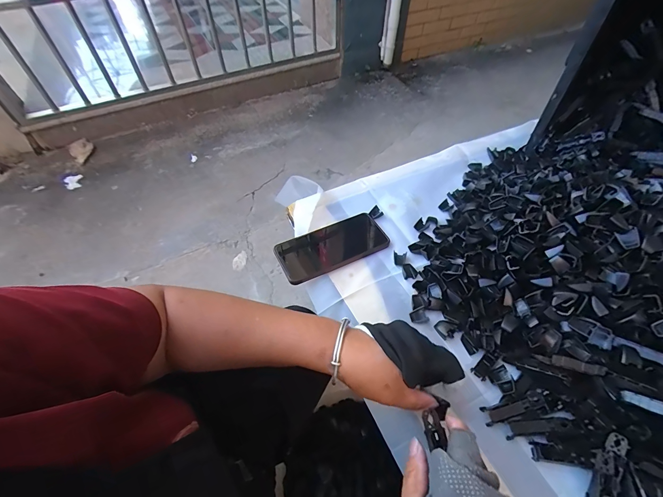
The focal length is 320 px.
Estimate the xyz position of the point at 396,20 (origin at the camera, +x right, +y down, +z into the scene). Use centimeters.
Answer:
(32.3, -113.8, 159.7)

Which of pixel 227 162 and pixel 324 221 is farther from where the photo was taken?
pixel 227 162

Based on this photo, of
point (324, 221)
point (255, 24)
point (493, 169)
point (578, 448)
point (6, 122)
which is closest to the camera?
point (578, 448)

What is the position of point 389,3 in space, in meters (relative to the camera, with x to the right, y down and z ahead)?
(0.271, -1.153, 1.506)

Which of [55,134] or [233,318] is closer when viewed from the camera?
[233,318]

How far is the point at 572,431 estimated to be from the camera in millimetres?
320

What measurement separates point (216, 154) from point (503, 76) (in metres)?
1.602

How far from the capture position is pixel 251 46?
1652 millimetres

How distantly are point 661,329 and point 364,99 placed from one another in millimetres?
1554

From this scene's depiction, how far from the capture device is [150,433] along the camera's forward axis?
0.757 ft

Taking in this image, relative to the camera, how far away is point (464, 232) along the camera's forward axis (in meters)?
0.467

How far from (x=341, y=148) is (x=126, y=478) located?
1.353 metres

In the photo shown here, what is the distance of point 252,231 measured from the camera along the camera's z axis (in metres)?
1.146

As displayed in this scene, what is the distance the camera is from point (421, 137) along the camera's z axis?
4.953 ft

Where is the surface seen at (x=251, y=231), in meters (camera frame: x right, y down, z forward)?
(-0.286, -0.062, 1.147)

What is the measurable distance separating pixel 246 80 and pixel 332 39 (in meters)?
0.505

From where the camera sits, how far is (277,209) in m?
1.166

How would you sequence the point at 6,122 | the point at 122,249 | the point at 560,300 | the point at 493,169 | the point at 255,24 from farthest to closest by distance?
the point at 255,24 → the point at 6,122 → the point at 122,249 → the point at 493,169 → the point at 560,300

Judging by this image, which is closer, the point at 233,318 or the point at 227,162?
the point at 233,318

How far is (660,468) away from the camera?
29.2 centimetres

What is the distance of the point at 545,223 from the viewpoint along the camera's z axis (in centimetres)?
40.9

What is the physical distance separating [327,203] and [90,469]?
0.453m

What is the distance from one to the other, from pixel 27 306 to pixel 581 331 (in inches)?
19.35
